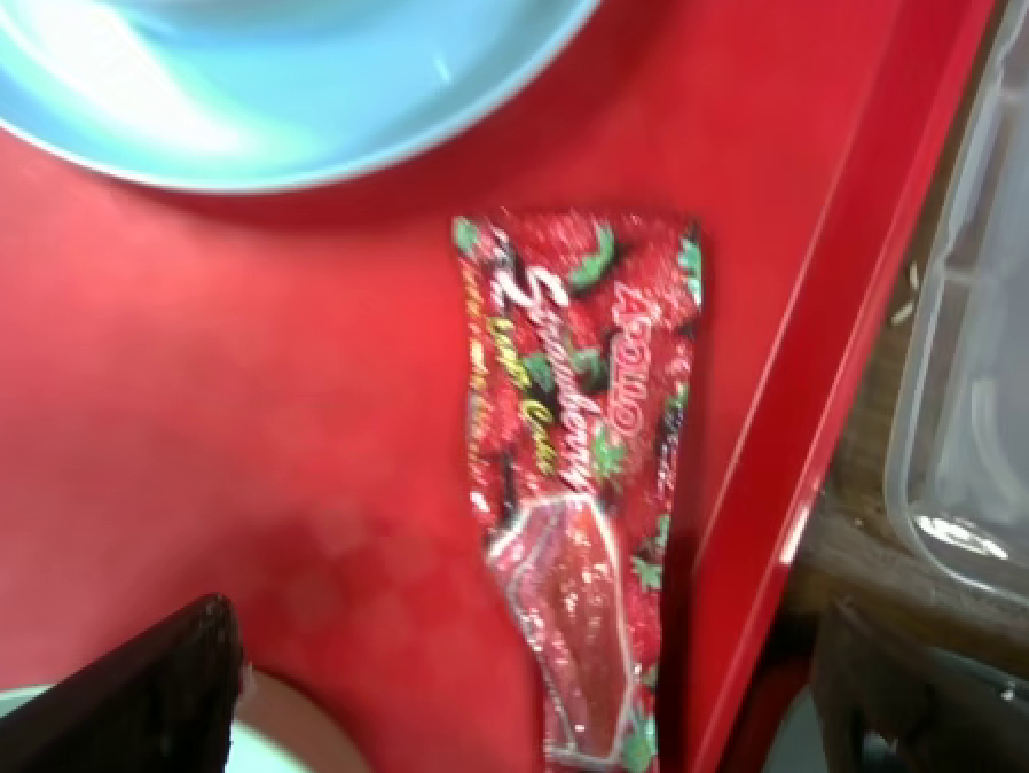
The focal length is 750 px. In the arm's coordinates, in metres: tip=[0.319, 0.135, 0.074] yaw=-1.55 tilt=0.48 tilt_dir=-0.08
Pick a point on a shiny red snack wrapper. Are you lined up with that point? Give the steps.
Shiny red snack wrapper: pixel (574, 478)
Spot straight below the gripper: (508, 529)
Error right in the image ~ 0.016 m
Error up in the image ~ 0.012 m
Image right, in the arm's axes = (cos(yaw), sin(yaw)) = (cos(-1.55), sin(-1.55)) = (0.021, -1.000)
Image up, in the arm's axes = (-sin(yaw), cos(yaw)) = (1.000, 0.021)
Move = error right * image right + error up * image up = 0.016 * (0.021, -1.000) + 0.012 * (1.000, 0.021) = (0.012, -0.016) m
Target = tip + move = (0.319, 0.135) + (0.012, -0.016) = (0.331, 0.119) m
Distance to move = sqrt(0.012**2 + (-0.016)**2) = 0.02000 m
Lined up (within 0.02 m)? 0.02000 >= 0.02, so no
